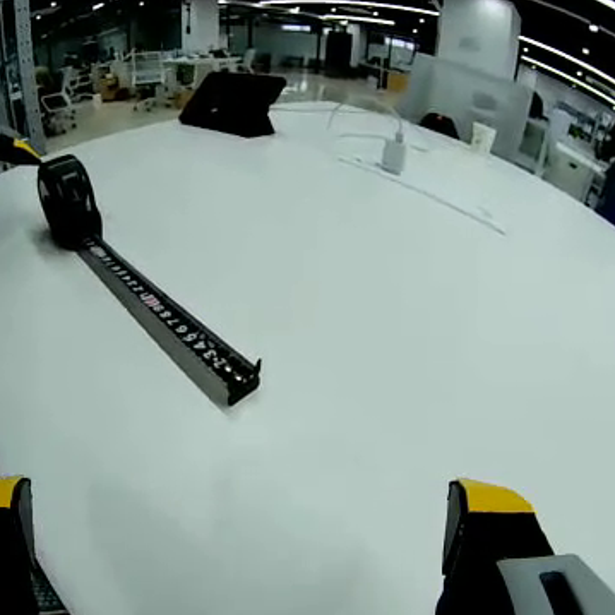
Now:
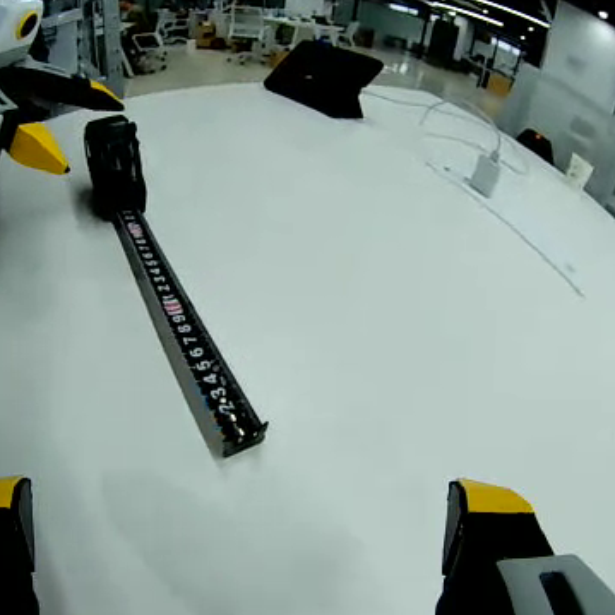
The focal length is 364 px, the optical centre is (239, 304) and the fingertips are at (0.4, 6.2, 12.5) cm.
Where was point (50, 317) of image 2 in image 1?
[34, 339]
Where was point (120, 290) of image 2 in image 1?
[95, 304]
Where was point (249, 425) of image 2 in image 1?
[245, 372]
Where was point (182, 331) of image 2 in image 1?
[164, 316]
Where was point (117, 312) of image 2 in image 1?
[96, 324]
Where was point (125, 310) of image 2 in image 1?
[104, 321]
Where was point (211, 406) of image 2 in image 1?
[206, 364]
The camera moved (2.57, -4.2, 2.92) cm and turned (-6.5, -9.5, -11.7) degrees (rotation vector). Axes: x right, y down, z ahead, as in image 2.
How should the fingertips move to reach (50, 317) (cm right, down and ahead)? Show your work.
In image 1: (34, 339)
Lens distortion: large, but it has little effect on this depth
With the camera's turn undone = (34, 339) rotated by (6.5, 9.5, 11.7) degrees = (108, 263)
Parallax in x = 108 − 50 = 58 px
Pixels from centre = 108 − 239 = -131 px
Depth = (focal length × move right − pixels from centre × move ahead) / parallax = (364 × 2.57 − (-131) × 2.92) / 58 = (935.48 − (-382.52)) / 58 = 1318 / 58 = 22.7 cm
Right of the camera ≈ -13.0 cm
Down from the camera ≈ 0.9 cm
From the fingertips = (right, down, depth) − fingertips = (-13.0, 0.9, 22.7) − (0.4, 6.2, 12.5) = (-13.4, -5.3, 10.2) cm
Between the fingers? no
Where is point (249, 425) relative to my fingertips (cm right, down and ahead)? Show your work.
In image 1: (245, 372)
Lens distortion: small
With the camera's turn undone = (245, 372) rotated by (6.5, 9.5, 11.7) degrees = (295, 337)
Parallax in y = 337 − 425 = -88 px
Pixels from centre = 337 − 304 = 33 px
Depth = (focal length × move down − pixels from centre × move ahead) / parallax = (364 × (-4.2) − 33 × 2.92) / (-88) = (-1528.8 − 96.36) / (-88) = -1625.16 / (-88) = 18.5 cm
Right of the camera ≈ 0.6 cm
Down from the camera ≈ 6.4 cm
From the fingertips = (right, down, depth) − fingertips = (0.6, 6.4, 18.5) − (0.4, 6.2, 12.5) = (0.2, 0.2, 6.0) cm
Between the fingers? no
